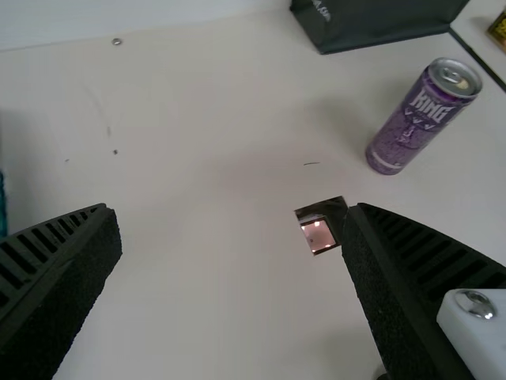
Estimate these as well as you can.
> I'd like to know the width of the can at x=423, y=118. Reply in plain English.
Probably around 0.054 meters.
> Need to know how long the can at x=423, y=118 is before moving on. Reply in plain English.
0.156 meters.
